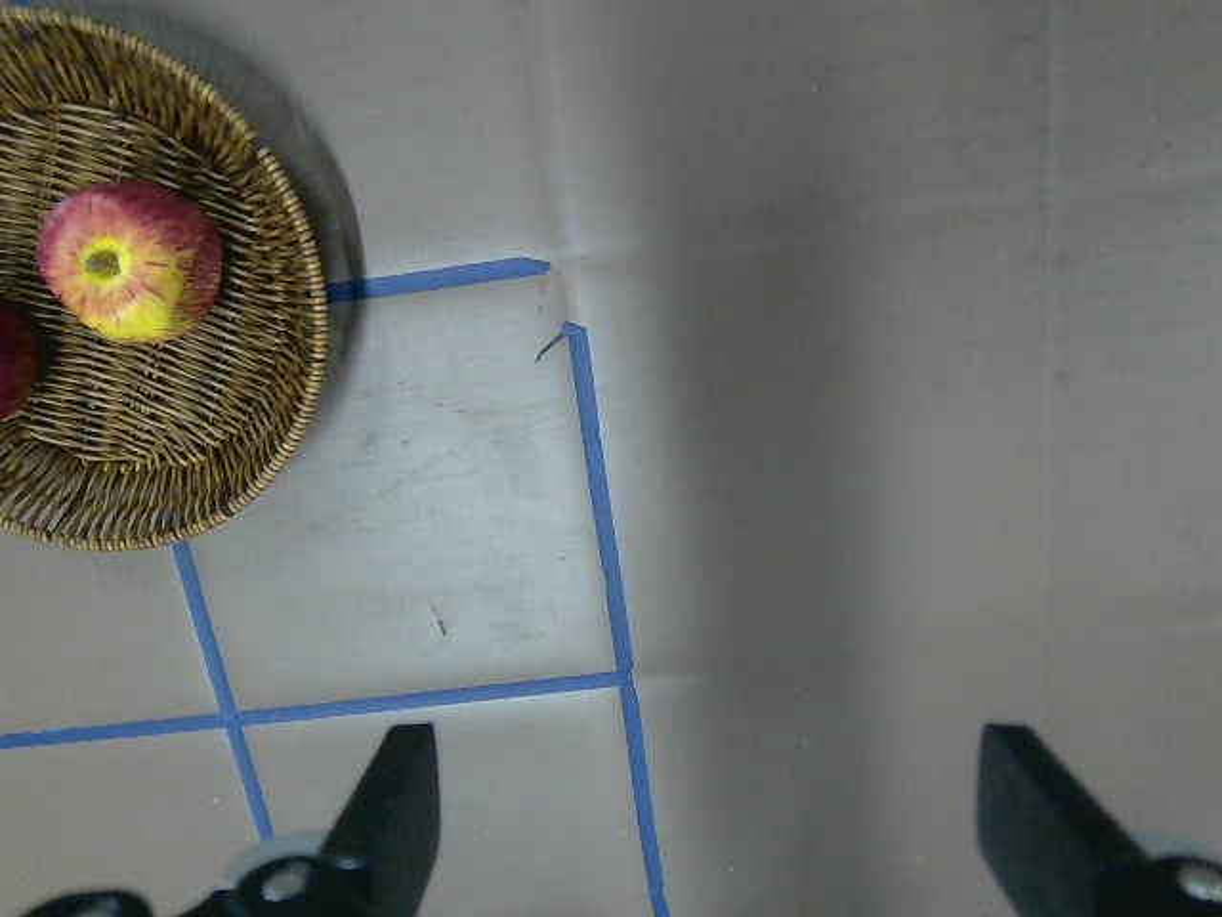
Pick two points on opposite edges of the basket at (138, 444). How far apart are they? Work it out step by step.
Actual size ≈ 23.0 cm
Edge pixels: (164, 54), (164, 543)
Apparent size = 543 − 54 = 489 px
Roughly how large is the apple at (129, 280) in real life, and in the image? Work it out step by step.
Actual size ≈ 6.9 cm
Edge pixels: (129, 180), (129, 341)
Apparent size = 341 − 180 = 161 px
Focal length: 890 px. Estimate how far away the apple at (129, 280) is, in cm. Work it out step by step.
Distance = focal length × actual size ÷ apparent size = 890 × 6.9 ÷ 161 = 38.1 cm
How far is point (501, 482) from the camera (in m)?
0.478
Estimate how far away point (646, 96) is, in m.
0.419
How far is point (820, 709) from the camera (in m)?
0.513
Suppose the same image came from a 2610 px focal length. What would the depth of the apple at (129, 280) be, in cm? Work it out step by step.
Distance = focal length × actual size ÷ apparent size = 2610 × 6.9 ÷ 161 = 111.9 cm
